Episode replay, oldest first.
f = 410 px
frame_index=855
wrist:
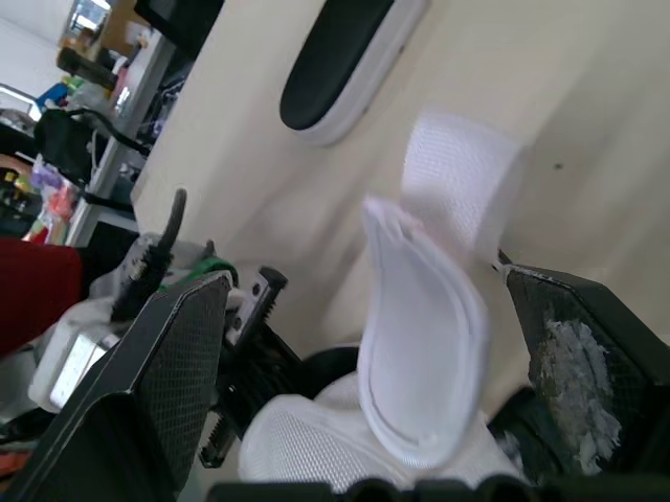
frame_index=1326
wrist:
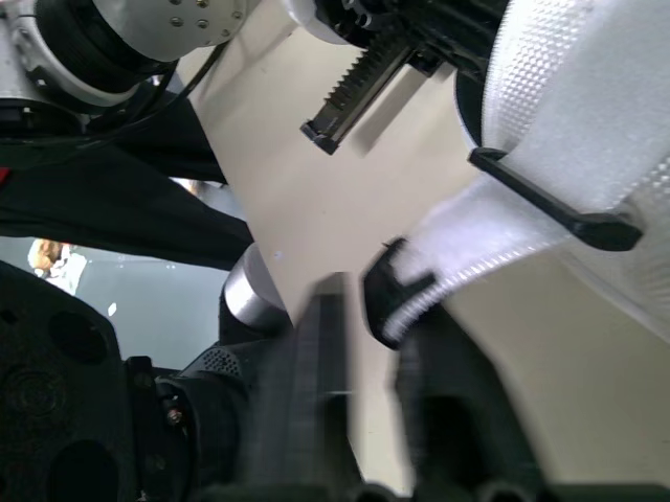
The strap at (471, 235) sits 6.4 centimeters from the camera.
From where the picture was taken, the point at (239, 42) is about 25.6 centimeters away.
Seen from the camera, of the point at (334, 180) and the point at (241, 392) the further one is the point at (241, 392).
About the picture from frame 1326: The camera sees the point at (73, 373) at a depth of 16.3 centimeters.
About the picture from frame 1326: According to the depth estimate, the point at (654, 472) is 8.8 centimeters from the camera.
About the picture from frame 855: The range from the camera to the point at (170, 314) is 7.4 centimeters.
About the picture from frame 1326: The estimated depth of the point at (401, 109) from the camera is 16.0 centimeters.
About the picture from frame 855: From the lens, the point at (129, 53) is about 147.9 centimeters away.
